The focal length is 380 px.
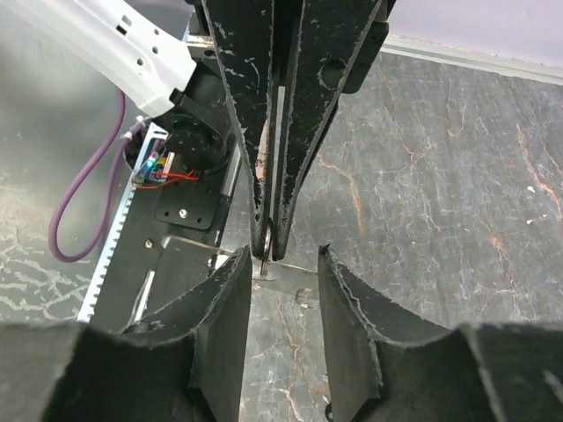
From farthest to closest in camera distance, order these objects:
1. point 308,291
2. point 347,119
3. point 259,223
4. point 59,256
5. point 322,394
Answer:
1. point 347,119
2. point 308,291
3. point 322,394
4. point 59,256
5. point 259,223

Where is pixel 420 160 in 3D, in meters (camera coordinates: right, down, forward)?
(0.186, -0.067, 0.502)

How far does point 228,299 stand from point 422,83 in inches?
21.36

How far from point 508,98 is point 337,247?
13.54 inches

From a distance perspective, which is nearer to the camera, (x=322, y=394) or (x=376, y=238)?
(x=322, y=394)

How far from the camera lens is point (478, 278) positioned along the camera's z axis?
44.9cm

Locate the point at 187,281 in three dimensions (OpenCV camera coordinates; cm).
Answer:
(-10.6, 8.1, 43.5)

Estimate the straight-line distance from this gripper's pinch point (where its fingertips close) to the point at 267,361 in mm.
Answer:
299

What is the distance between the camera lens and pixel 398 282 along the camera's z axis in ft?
1.458

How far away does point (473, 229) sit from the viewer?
0.470 m

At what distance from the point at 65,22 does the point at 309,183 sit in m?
0.299

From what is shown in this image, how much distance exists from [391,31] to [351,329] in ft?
2.117

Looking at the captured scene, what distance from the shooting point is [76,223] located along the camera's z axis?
1.487 ft

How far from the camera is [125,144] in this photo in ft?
1.595

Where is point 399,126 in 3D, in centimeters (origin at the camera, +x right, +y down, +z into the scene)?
(16.3, -11.7, 52.0)

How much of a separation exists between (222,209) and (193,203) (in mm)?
34

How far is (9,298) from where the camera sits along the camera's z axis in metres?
0.421

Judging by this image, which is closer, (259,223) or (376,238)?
(259,223)

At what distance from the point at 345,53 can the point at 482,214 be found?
0.441 m

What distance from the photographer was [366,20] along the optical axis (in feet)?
0.336

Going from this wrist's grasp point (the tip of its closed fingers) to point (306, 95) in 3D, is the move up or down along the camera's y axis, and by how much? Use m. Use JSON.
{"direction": "up", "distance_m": 0.054}

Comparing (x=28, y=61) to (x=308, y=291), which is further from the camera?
(x=28, y=61)

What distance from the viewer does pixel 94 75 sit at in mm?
528

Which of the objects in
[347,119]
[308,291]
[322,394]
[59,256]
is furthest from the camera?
[347,119]

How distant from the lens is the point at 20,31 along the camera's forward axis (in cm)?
54.9

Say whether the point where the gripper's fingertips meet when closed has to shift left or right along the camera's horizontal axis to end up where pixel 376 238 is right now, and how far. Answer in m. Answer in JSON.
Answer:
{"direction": "right", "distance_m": 0.114}

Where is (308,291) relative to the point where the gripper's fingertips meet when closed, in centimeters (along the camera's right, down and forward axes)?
(3.0, 7.5, 28.8)
